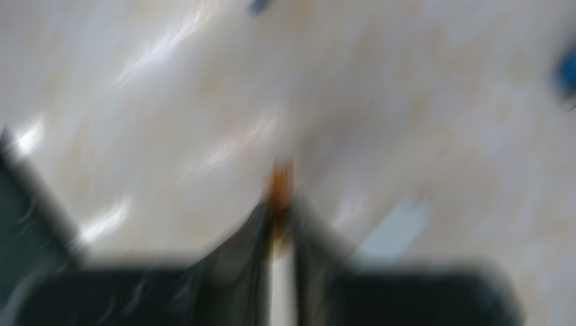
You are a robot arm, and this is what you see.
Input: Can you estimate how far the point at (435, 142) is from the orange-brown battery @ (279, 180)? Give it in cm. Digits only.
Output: 10.2
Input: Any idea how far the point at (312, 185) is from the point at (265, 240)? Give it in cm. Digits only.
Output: 8.6
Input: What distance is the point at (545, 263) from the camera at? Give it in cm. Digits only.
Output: 18.6
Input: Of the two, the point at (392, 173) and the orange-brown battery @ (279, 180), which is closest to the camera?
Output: orange-brown battery @ (279, 180)
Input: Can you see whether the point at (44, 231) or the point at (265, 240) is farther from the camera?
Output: point at (44, 231)
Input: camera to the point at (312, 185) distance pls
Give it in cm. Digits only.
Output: 18.7
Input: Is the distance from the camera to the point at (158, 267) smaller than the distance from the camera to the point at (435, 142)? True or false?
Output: true
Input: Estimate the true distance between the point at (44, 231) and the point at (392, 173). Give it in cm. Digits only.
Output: 24.0
